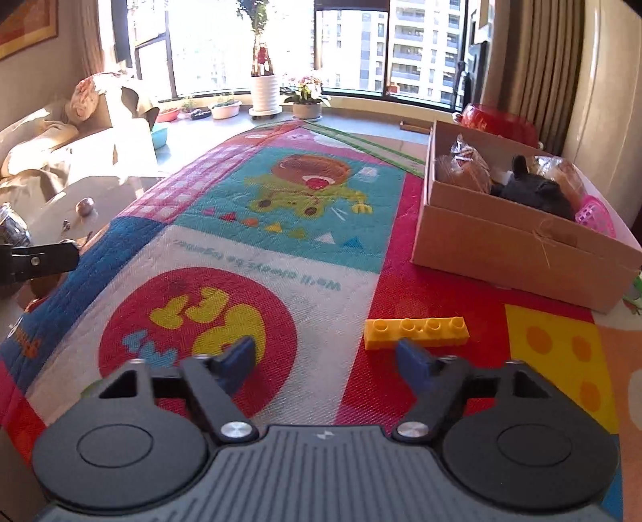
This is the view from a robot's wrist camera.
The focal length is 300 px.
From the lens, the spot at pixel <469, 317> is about 0.19 m away.
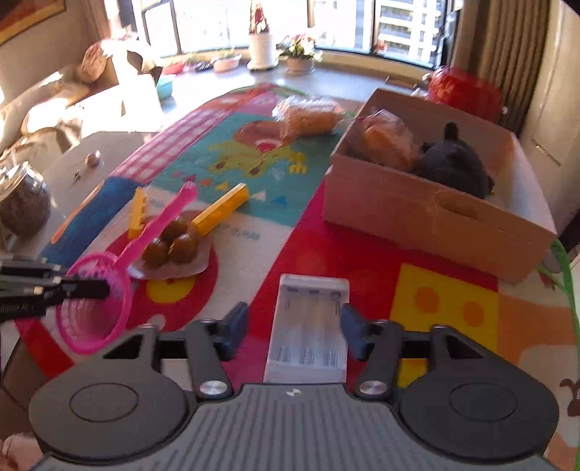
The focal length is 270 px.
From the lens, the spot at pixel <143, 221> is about 0.24 m away.
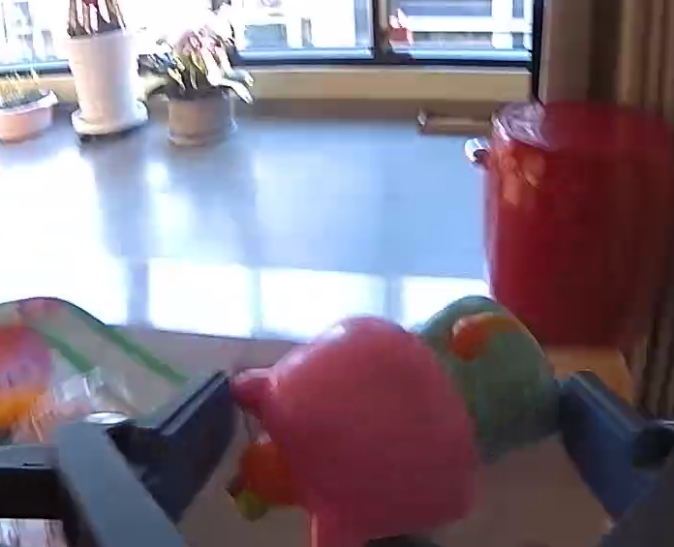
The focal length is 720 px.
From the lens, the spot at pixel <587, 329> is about 0.91 m away.
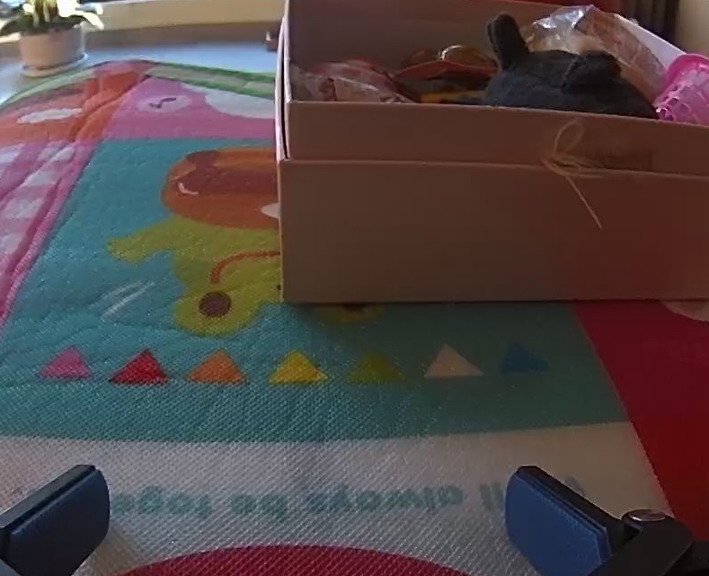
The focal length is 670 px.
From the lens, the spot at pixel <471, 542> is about 0.15 m away.
